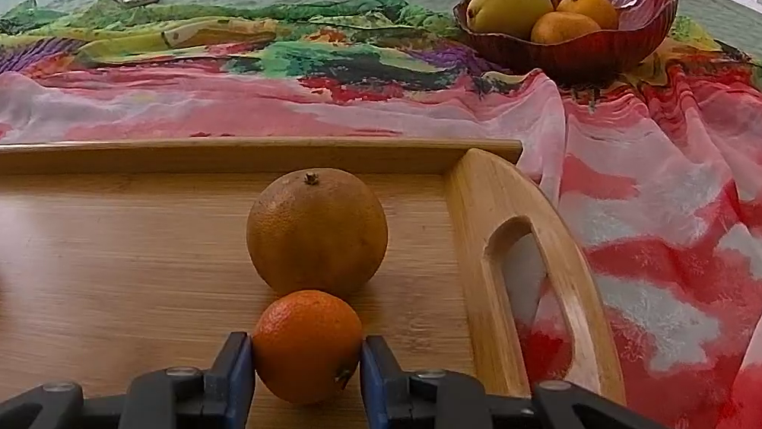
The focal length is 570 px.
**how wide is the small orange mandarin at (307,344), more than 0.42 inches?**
yes

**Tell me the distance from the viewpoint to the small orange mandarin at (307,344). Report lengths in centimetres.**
13.4 centimetres or so.

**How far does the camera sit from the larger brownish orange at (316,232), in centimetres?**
Looks like 19.2 centimetres.

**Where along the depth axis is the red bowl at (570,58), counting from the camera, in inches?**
About 15.9 inches.

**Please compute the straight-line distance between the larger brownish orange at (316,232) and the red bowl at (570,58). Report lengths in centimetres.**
About 32.2 centimetres, straight-line.

